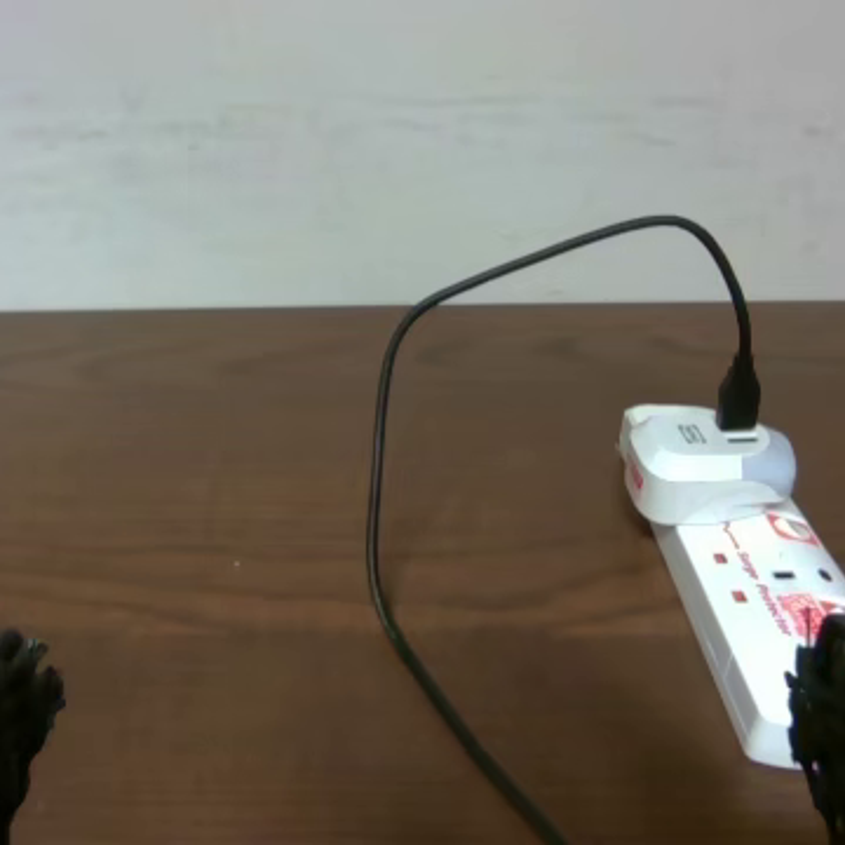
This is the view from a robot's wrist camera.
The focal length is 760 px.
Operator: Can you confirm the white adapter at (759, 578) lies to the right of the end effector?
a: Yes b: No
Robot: a
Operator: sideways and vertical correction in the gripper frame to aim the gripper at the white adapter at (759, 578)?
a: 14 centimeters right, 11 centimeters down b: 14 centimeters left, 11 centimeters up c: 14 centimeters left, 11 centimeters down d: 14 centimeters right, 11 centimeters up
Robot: a
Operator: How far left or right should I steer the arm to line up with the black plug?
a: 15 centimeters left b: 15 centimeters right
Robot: b
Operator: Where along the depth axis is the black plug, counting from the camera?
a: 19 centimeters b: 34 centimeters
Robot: b
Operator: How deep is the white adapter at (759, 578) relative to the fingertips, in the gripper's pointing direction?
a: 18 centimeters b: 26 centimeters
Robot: a
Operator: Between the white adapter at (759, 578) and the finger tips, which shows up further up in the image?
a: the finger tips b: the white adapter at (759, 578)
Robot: b
